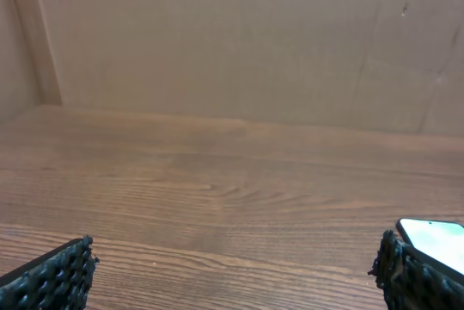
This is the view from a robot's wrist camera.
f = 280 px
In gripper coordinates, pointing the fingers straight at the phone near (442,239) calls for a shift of 24.5 centimetres right and 15.1 centimetres down.
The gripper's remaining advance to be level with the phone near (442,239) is 16.9 centimetres.
